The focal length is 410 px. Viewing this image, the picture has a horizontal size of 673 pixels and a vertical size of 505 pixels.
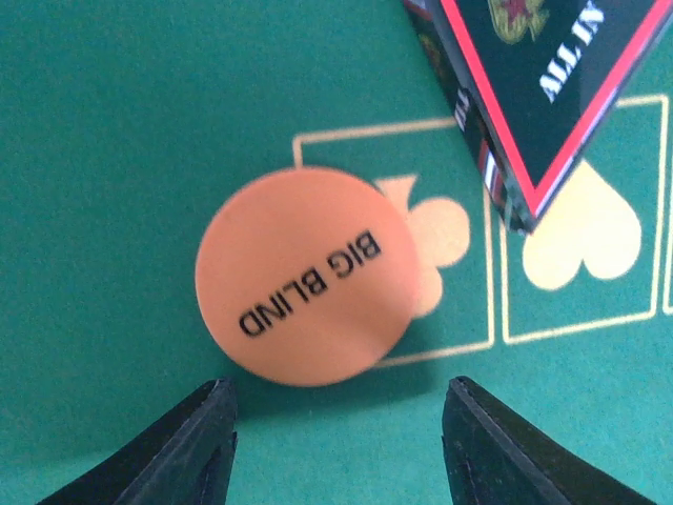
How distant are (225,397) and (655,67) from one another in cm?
12.3

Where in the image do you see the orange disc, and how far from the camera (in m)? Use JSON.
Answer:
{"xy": [302, 276], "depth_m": 0.089}

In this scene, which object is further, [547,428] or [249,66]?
[547,428]

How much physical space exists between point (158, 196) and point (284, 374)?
0.155 ft

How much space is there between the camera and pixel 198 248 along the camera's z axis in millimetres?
88

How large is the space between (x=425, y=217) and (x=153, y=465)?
2.76 inches

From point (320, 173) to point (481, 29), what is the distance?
4.1cm

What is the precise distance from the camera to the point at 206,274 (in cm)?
8.6

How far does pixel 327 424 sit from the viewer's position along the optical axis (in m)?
0.101

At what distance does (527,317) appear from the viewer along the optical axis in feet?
0.338

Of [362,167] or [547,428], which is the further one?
[547,428]

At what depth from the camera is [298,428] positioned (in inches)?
3.96

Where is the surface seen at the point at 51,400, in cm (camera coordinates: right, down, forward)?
(-6.3, 3.2, 9.1)

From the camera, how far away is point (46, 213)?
83 millimetres

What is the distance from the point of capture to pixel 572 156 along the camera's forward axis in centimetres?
8.5

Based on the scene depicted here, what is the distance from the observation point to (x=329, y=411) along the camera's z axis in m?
0.101

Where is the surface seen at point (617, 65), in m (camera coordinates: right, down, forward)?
(0.057, -0.038, 0.082)
